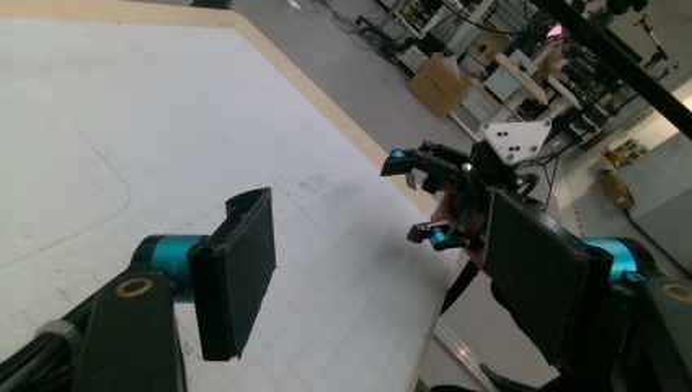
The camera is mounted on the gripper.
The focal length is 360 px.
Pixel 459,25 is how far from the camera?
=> 3420 millimeters from the camera.
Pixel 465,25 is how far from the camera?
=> 3360 millimeters from the camera.
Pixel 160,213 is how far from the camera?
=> 290 millimeters from the camera.
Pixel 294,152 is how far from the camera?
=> 453 millimeters from the camera.
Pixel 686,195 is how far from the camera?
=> 3308 millimeters from the camera.
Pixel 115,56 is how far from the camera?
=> 375 millimeters from the camera.
